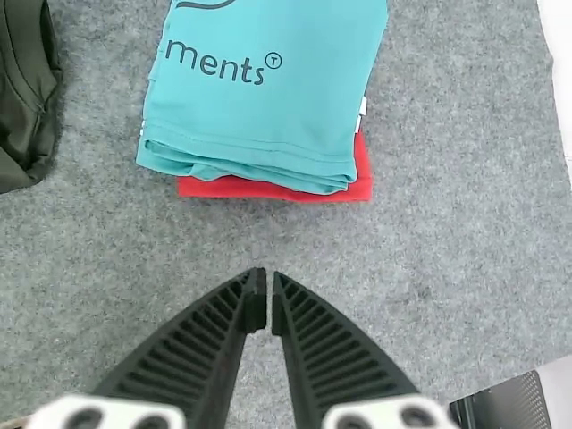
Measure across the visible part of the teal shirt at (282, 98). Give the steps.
Real size ≈ 14.8 cm
Endpoints: (147, 92), (366, 102)
Size in the image = sqrt((366 - 147)^2 + (102 - 92)^2) = 219 px
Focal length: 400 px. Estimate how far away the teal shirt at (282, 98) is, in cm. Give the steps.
Distance = focal length * real size / size in the image = 400 * 14.8 / 219 = 27.0 cm
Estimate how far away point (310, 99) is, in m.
0.278
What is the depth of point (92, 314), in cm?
27.2
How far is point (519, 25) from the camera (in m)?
0.401
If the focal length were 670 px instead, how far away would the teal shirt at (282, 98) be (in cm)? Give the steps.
Distance = focal length * real size / size in the image = 670 * 14.8 / 219 = 45.3 cm
